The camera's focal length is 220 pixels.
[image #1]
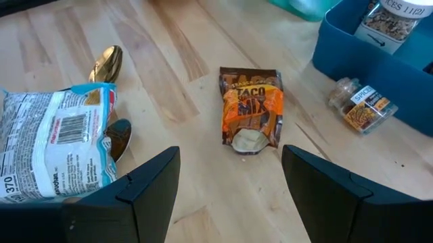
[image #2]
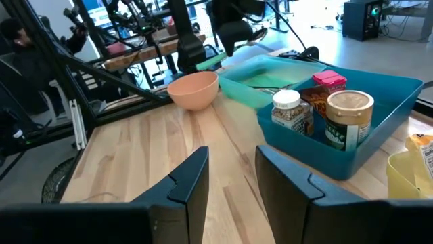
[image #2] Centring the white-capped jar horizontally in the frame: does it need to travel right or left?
left
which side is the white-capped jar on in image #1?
right
